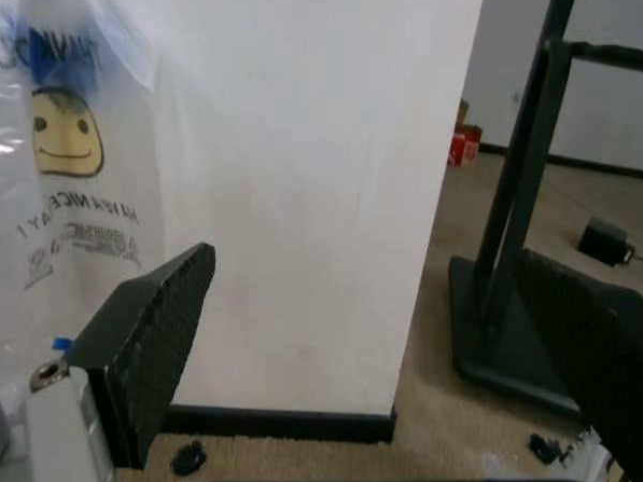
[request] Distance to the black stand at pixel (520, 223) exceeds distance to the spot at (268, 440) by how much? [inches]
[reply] 5.9 inches farther.
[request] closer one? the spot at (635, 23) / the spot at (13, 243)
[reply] The spot at (13, 243) is closer.
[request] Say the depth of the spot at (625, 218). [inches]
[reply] I'd say 83.8 inches.
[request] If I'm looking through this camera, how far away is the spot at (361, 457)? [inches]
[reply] Maybe 26.0 inches.
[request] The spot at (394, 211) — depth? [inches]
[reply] Approximately 21.0 inches.
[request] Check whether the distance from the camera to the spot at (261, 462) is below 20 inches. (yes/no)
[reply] No
